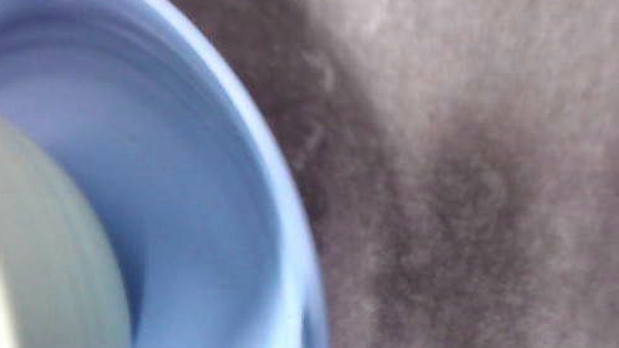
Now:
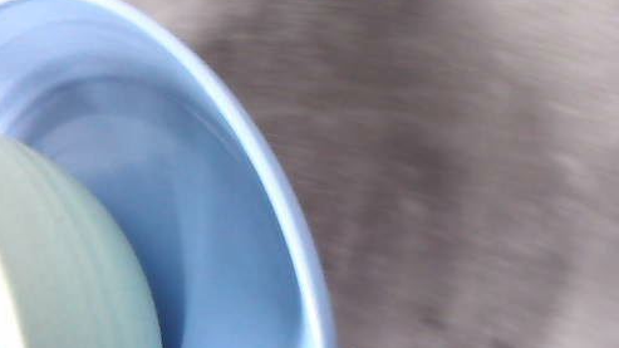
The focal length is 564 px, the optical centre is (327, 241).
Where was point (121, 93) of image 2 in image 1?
out of view
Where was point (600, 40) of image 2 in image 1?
out of view
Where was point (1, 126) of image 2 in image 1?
out of view
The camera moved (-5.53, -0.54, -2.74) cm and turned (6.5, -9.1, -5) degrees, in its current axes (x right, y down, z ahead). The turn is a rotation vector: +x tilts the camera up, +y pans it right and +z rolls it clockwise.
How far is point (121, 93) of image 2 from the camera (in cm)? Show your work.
Match in image 1: out of view, so can't triangulate
Estimated depth ≈ 16.9 cm
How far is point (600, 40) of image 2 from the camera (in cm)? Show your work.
Match in image 1: out of view, so can't triangulate
Estimated depth ≈ 16.9 cm
